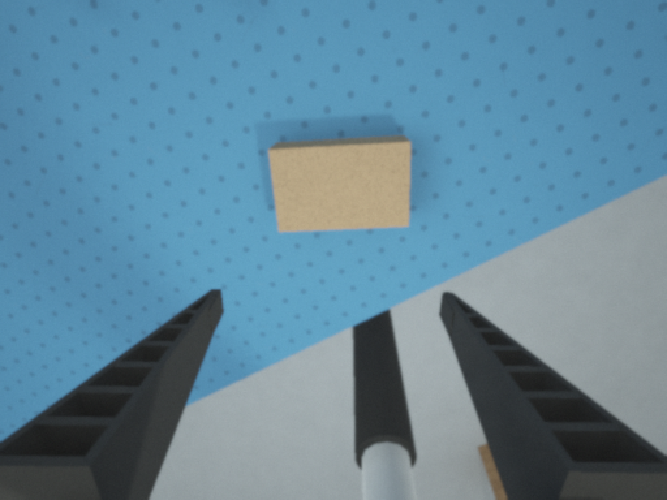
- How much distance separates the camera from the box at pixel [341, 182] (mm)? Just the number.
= 363
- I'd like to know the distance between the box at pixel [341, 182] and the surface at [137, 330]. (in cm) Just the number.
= 34.1
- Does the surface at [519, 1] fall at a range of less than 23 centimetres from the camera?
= No
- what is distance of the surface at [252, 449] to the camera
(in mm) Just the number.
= 1902
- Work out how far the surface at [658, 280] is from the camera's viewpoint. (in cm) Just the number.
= 144.5
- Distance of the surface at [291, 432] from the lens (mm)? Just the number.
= 1844
